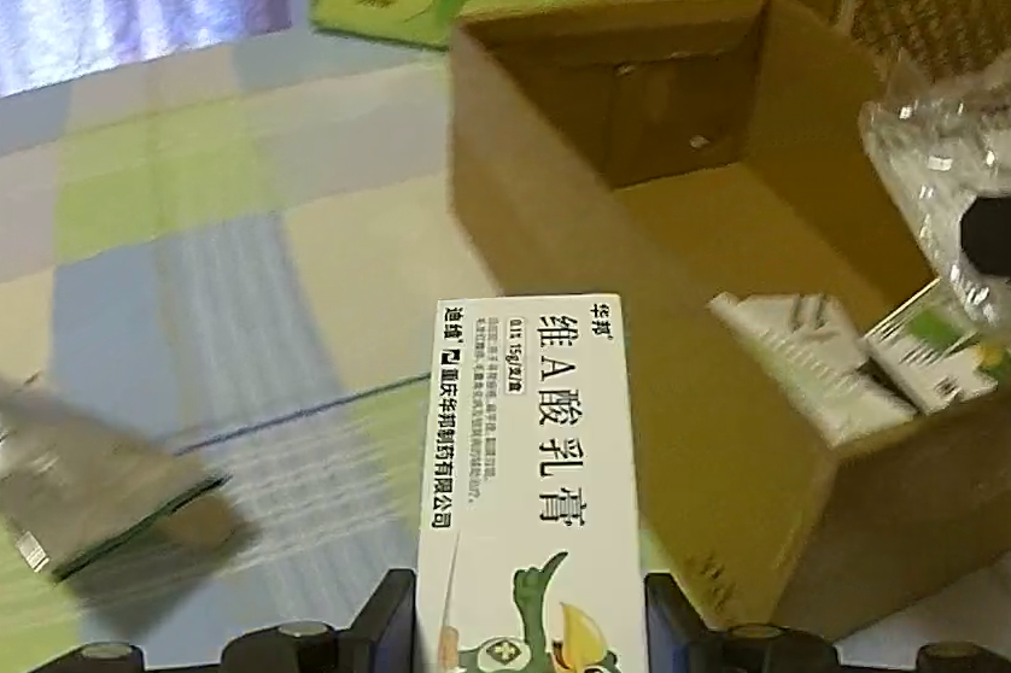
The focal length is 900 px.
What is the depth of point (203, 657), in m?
0.32
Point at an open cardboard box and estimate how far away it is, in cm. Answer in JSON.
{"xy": [555, 183], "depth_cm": 36.8}
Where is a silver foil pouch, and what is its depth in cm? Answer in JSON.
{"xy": [35, 458], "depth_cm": 30.8}
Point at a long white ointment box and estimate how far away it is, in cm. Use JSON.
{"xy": [531, 521], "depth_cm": 15.1}
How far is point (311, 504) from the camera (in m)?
0.38
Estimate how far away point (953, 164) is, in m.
0.20
